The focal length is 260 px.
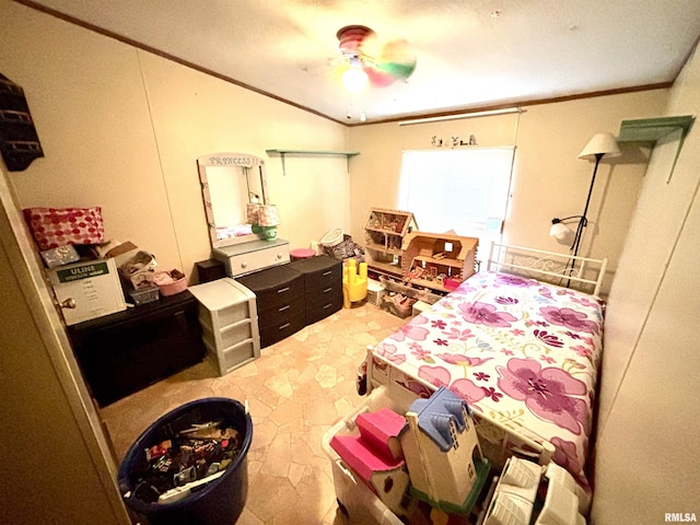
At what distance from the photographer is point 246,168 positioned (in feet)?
9.01

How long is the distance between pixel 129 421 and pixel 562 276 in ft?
11.6

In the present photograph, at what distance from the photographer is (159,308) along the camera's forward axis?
1986mm

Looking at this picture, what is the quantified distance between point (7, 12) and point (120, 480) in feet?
8.43

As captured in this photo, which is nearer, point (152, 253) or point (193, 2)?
point (193, 2)

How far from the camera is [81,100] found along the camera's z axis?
5.91ft

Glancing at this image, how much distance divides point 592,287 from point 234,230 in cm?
343

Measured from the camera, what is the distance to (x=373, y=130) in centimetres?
345

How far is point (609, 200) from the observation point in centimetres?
216

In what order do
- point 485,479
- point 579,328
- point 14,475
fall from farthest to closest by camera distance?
1. point 579,328
2. point 485,479
3. point 14,475

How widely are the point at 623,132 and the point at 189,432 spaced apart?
2947 millimetres

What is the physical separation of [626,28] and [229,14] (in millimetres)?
2038

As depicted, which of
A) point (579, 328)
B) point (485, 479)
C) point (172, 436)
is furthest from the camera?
point (579, 328)

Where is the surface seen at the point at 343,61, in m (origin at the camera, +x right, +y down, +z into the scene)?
(-0.04, -1.42, 1.87)

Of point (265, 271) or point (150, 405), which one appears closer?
point (150, 405)

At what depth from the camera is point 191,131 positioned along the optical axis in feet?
7.63

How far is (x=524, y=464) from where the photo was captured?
911mm

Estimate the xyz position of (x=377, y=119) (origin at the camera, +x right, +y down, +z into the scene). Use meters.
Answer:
(0.35, -1.79, 3.32)

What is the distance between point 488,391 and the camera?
126 centimetres

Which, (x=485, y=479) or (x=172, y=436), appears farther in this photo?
(x=172, y=436)

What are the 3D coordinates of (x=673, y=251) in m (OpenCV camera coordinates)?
(1.02, -0.04, 0.83)

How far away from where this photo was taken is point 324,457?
63.3 inches

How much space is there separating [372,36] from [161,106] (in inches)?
69.0
